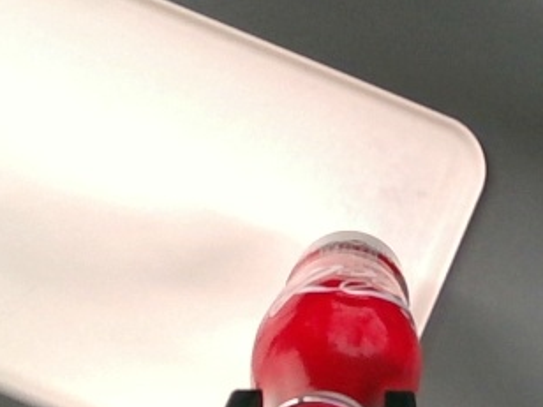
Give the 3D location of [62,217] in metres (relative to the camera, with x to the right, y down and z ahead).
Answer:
(-0.132, 0.009, 0.454)

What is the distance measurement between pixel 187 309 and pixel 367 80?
187mm

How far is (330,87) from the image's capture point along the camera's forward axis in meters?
0.432

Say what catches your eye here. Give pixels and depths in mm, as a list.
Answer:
- coke bottle (334, 344): 165 mm
- tray (85, 215): 452 mm

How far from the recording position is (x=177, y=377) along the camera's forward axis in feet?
1.476

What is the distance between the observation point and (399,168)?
429 millimetres

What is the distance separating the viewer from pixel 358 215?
0.433 metres

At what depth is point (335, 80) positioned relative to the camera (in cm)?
43.1

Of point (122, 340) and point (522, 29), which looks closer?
point (522, 29)

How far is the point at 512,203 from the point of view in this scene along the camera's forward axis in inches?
16.66

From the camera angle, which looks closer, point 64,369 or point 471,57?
point 471,57

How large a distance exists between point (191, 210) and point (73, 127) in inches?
3.62

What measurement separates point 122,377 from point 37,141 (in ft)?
0.529

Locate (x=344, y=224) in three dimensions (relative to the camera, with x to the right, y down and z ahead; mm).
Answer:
(47, 13, 434)

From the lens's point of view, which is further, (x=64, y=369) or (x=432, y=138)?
(x=64, y=369)

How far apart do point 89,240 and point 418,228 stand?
0.693ft

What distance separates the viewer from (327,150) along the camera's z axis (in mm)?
433

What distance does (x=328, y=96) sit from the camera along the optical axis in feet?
1.417
